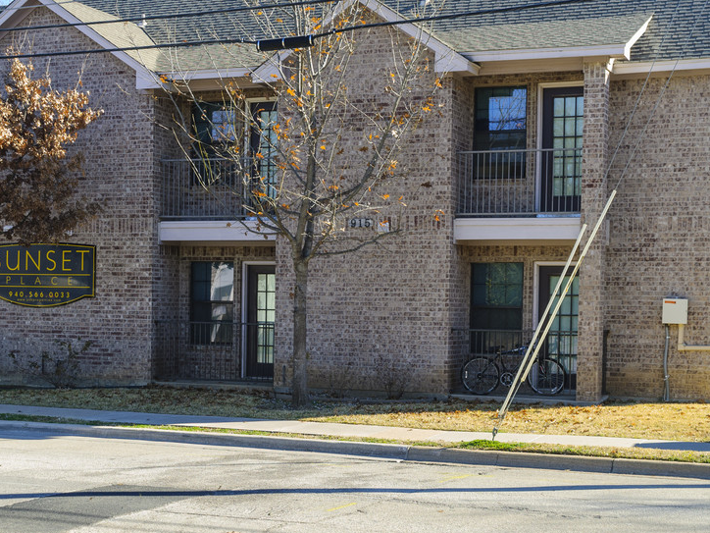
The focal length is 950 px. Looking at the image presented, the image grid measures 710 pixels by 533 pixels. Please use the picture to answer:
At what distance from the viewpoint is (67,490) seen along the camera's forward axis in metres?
9.05

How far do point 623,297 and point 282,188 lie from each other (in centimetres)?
640

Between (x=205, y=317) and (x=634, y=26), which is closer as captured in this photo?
(x=634, y=26)

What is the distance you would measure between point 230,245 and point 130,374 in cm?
321

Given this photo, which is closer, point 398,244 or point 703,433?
point 703,433

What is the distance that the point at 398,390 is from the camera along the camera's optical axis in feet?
55.0

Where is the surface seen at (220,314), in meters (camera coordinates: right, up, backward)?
(-2.75, -0.98, -19.27)

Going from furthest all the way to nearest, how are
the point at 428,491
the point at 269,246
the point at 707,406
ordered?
the point at 269,246 > the point at 707,406 > the point at 428,491

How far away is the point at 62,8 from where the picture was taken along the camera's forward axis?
1840cm

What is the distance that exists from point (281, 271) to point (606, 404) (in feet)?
20.2

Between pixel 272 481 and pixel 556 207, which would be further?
pixel 556 207

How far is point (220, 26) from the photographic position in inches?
801

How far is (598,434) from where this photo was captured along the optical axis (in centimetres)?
1293

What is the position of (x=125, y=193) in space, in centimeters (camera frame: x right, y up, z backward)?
(-452, 143, -1845)

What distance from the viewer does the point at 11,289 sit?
19.3m

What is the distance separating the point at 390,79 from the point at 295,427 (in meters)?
6.58

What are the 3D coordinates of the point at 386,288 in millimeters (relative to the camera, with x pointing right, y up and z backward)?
(560, -381, -16906)

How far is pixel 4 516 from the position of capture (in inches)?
311

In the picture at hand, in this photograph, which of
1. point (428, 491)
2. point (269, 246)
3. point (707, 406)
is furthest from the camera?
point (269, 246)

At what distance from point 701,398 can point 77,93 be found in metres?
12.5

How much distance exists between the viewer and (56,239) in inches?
708

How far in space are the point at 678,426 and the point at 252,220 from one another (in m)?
8.26

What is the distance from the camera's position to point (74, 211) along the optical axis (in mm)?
17548
